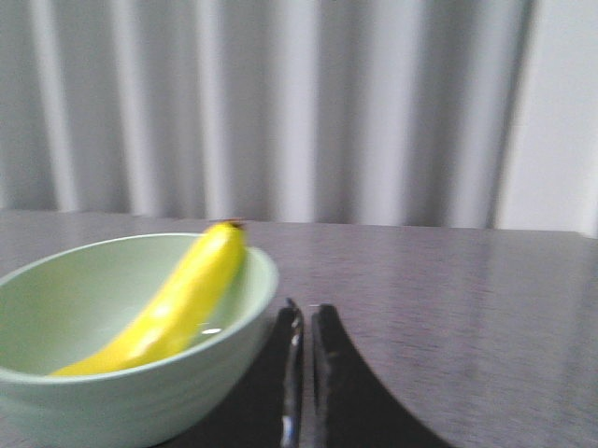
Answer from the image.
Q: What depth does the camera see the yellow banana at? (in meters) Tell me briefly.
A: 0.337m from the camera.
